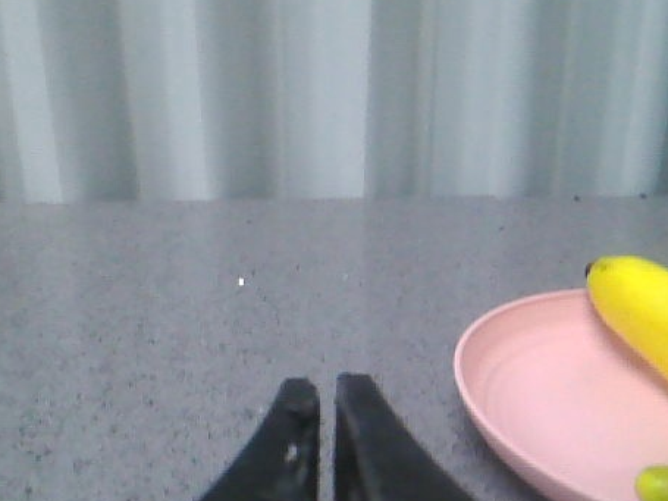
Query: Which of the two, the plate at [545, 404] or the surface at [527, 457], is further from the camera?
Result: the plate at [545, 404]
Query: Can you tell me which is farther away, the surface at [310, 279] or the surface at [109, 393]?
Result: the surface at [310, 279]
Query: Which is further into the scene, the surface at [551, 482] or the surface at [642, 47]?
Result: the surface at [642, 47]
Query: What's the distance to the surface at [251, 175] from the camera position? Answer in mm. No need to be exact. Write numbers in words.
Result: seven hundred millimetres
Query: How far does the surface at [194, 360] lie from the point of view of this shot? Answer in mm. No need to be exact. Write numbers in words.
Result: three hundred ninety-four millimetres
Query: What's the straight distance from the surface at [310, 279] over to the plate at [545, 404]? Answer in mm. No need to be exact. Write numbers in words.
Result: two hundred six millimetres
